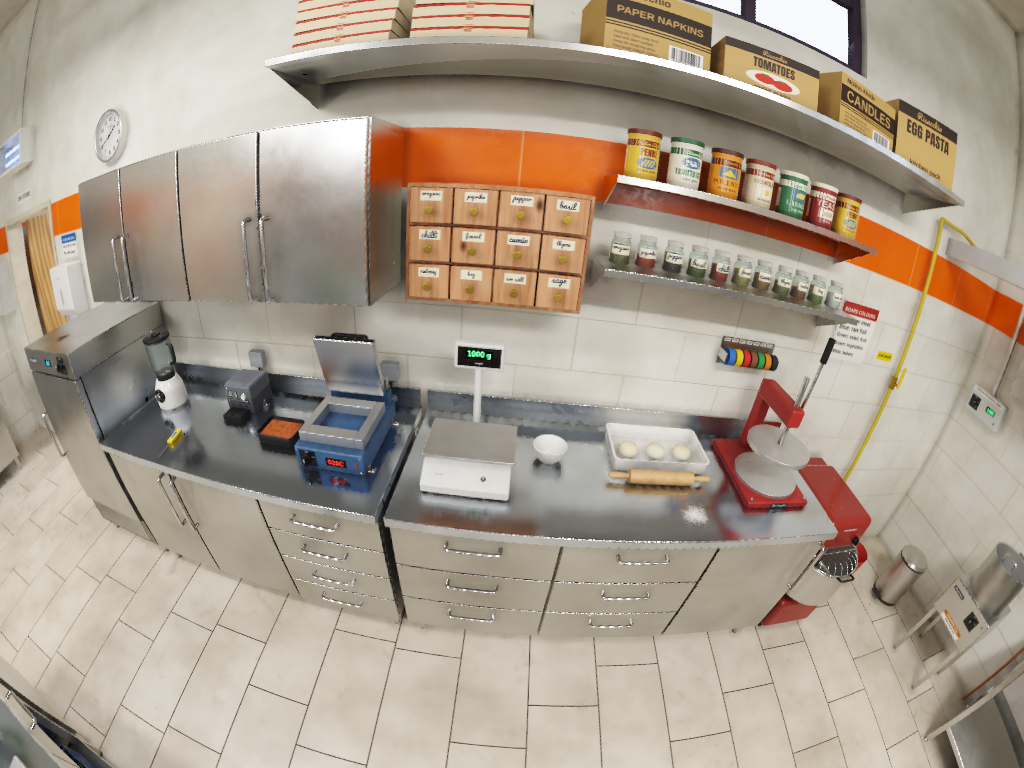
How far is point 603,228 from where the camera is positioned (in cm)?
142.4

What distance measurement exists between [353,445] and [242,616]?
125.6 centimetres

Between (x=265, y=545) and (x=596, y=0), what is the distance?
2290mm

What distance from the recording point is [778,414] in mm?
1402

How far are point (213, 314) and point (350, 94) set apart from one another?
4.015ft

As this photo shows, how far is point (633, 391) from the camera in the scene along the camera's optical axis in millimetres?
1736

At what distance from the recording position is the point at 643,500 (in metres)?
1.39

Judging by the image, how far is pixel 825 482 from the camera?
161.4 centimetres

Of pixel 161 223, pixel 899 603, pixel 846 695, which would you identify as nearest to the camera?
pixel 161 223

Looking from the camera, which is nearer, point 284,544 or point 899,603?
point 284,544

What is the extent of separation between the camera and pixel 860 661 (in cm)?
136.5

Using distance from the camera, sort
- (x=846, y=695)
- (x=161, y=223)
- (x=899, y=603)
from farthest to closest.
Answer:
1. (x=899, y=603)
2. (x=846, y=695)
3. (x=161, y=223)

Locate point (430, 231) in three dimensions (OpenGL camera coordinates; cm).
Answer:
(-26.2, 49.1, -125.3)

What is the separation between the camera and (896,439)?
70.77 inches

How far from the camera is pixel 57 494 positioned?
172.3cm

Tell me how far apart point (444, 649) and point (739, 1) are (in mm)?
3102

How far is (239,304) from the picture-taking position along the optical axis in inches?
63.90

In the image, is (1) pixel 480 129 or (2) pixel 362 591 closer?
(1) pixel 480 129

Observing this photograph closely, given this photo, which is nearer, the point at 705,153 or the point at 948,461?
the point at 705,153

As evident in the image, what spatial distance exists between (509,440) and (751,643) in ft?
5.68

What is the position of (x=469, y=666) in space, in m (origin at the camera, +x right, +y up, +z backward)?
(-0.191, -1.271, -1.556)

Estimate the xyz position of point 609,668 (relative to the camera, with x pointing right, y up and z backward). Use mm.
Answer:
(453, -1322, -1572)

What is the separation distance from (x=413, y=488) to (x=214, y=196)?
1248mm
